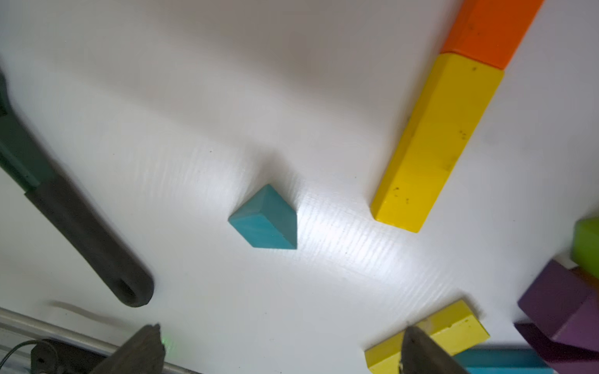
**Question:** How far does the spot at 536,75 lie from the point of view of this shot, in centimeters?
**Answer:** roughly 14.9 centimetres

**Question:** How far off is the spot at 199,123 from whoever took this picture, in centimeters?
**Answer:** roughly 15.5 centimetres

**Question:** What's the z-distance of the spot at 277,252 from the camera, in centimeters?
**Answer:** roughly 18.7 centimetres

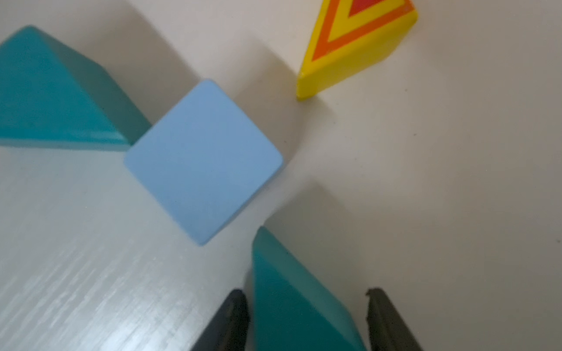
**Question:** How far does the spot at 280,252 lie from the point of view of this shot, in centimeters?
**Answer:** roughly 9.6 centimetres

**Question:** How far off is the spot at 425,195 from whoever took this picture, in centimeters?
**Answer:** roughly 10.8 centimetres

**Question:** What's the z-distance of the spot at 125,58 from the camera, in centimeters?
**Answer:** roughly 10.6 centimetres

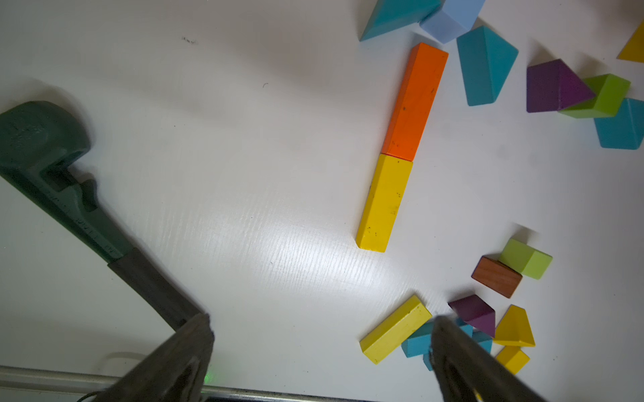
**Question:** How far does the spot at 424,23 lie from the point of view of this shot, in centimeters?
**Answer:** roughly 18.8 centimetres

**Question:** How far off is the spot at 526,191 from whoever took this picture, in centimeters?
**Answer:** roughly 25.6 centimetres

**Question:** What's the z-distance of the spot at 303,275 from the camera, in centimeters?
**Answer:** roughly 24.1 centimetres

